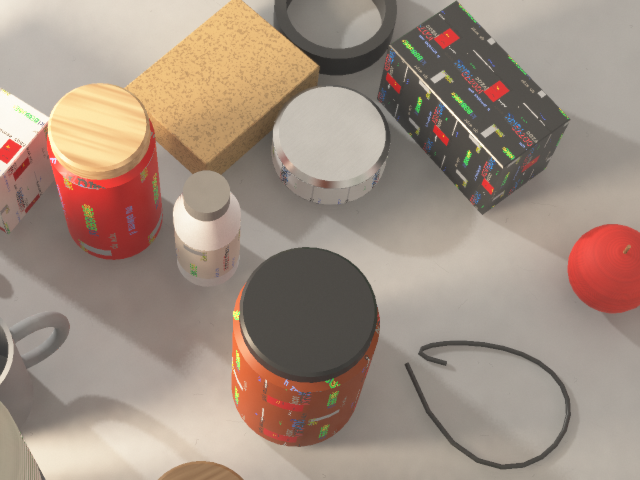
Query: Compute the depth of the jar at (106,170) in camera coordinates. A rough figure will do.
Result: Somewhere near 78 cm.
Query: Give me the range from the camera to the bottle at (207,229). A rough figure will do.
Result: Looks like 83 cm.
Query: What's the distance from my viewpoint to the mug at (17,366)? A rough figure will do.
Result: About 80 cm.
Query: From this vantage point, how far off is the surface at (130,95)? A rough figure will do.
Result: The depth is 80 cm.
